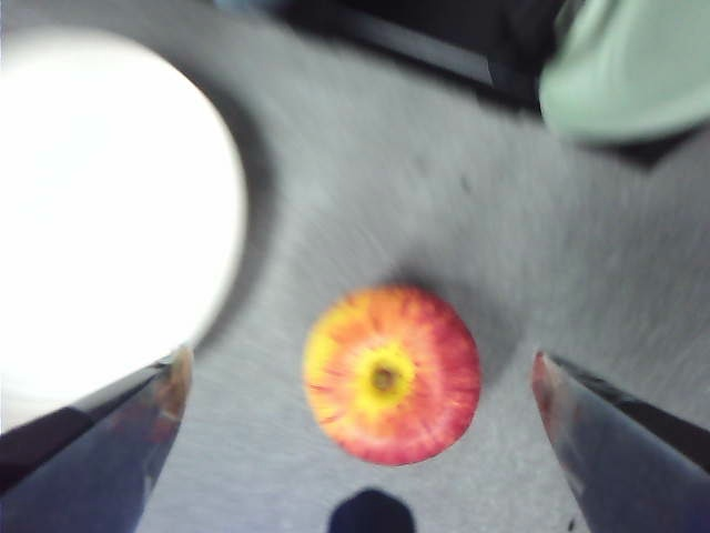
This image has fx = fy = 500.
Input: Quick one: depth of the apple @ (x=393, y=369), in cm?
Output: Roughly 18.9 centimeters.
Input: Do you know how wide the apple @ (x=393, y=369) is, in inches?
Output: Roughly 2.7 inches.
